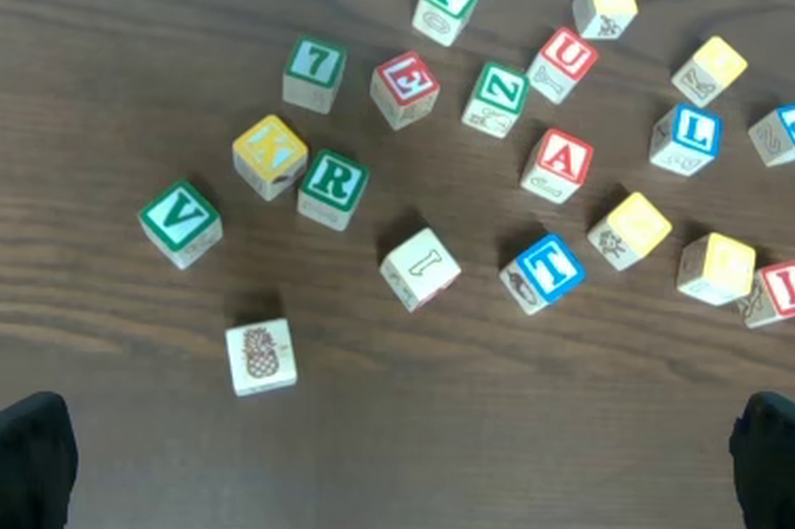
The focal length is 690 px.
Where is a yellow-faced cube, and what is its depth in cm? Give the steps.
Location: (269, 147)
Opposite edges: (245, 180), (293, 132)
Apparent size = √((293 − 245)² + (180 − 132)²) = 68 px
Physical size ≈ 3.7 cm
Distance = focal length × physical size ÷ apparent size = 690 × 3.7 ÷ 68 = 37.5 cm
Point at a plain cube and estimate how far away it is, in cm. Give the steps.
Location: (263, 371)
Opposite edges: (254, 323), (268, 390)
Apparent size = √((268 − 254)² + (390 − 323)²) = 68 px
Physical size ≈ 3.2 cm
Distance = focal length × physical size ÷ apparent size = 690 × 3.2 ÷ 68 = 32.5 cm
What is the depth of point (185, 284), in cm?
36.9
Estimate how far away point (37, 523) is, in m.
0.087
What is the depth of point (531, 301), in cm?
38.2
